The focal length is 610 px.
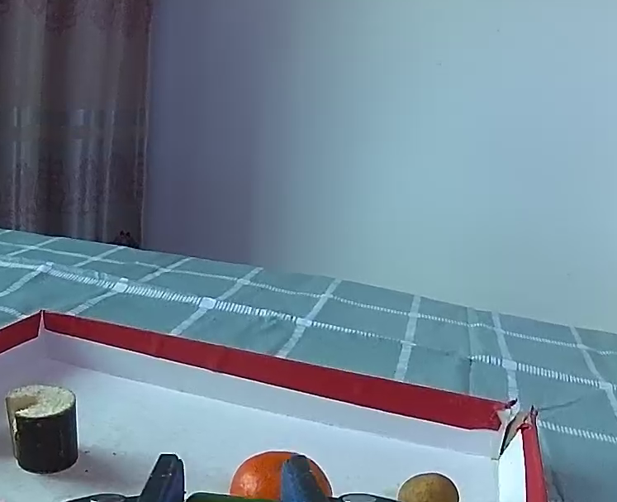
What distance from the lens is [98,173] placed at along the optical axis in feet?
4.545

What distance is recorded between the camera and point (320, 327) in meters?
0.544

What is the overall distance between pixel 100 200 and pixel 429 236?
2.607 feet

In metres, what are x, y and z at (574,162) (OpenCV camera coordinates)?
(0.480, -0.167, 1.033)

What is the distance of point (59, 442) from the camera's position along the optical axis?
0.271m

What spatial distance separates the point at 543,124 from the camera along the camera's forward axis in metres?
1.053

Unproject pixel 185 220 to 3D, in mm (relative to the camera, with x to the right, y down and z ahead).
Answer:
(-290, -75, 1444)

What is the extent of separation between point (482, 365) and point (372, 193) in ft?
2.494

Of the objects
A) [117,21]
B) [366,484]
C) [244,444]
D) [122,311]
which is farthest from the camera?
[117,21]

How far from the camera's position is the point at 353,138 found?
48.44 inches

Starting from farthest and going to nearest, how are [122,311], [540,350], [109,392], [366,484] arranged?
[540,350], [122,311], [109,392], [366,484]

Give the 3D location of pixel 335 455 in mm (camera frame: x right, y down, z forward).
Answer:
(17, 112, 329)

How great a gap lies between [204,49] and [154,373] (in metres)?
1.127

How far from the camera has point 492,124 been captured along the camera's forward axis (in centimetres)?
109.8

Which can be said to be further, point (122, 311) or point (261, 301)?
point (261, 301)

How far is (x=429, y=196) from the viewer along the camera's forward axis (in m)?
1.176

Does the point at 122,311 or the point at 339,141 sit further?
the point at 339,141

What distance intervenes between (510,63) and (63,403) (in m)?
1.023

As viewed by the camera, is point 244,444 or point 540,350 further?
point 540,350

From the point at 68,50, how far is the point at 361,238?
29.99 inches

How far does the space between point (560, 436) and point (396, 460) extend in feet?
0.454

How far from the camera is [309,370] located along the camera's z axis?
36.6cm

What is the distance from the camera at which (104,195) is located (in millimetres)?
1461
